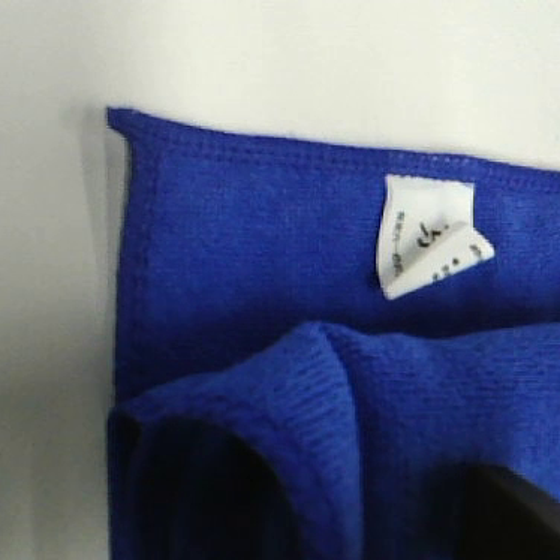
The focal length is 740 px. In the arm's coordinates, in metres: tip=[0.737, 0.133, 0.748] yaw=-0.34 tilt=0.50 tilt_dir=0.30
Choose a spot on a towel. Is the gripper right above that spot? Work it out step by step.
Towel: at (237, 512)
Where the gripper would land: (222, 521)
Error right in the picture ≈ -0.002 m
Error up in the picture ≈ 0.005 m
Picture right, in the arm's axes = (cos(yaw), sin(yaw)) = (cos(-0.34), sin(-0.34)) = (0.943, -0.333)
Picture up, in the arm's axes = (-sin(yaw), cos(yaw)) = (0.333, 0.943)
Move = error right × picture right + error up × picture up = -0.002 × (0.943, -0.333) + 0.005 × (0.333, 0.943) = (0.000, 0.005) m
Target = tip + move = (0.737, 0.133) + (0.000, 0.005) = (0.737, 0.138) m
Distance to move = √(0.000² + 0.005²) = 0.005 m
Lined up (within 0.02 m)? 0.005 < 0.02, so yes
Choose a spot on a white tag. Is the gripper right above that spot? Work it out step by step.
White tag: at (427, 258)
Where the gripper would land: (222, 521)
Error right in the picture ≈ 0.040 m
Error up in the picture ≈ 0.044 m
Picture right, in the arm's axes = (cos(yaw), sin(yaw)) = (cos(-0.34), sin(-0.34)) = (0.943, -0.333)
Picture up, in the arm's axes = (-sin(yaw), cos(yaw)) = (0.333, 0.943)
Move = error right × picture right + error up × picture up = 0.040 × (0.943, -0.333) + 0.044 × (0.333, 0.943) = (0.052, 0.028) m
Target = tip + move = (0.737, 0.133) + (0.052, 0.028) = (0.789, 0.161) m
Distance to move = √(0.052² + 0.028²) = 0.059 m
Lined up (within 0.02 m)? 0.059 ≥ 0.02, so no
